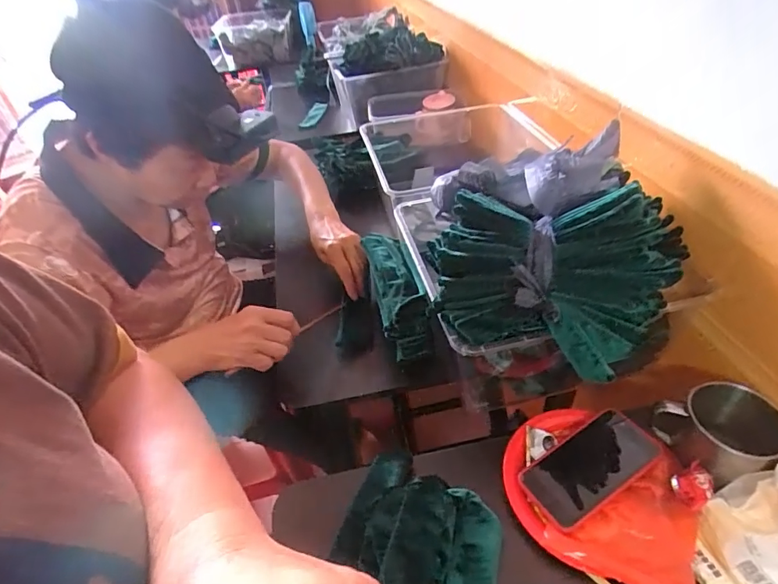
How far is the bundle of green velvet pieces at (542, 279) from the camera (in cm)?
45.7
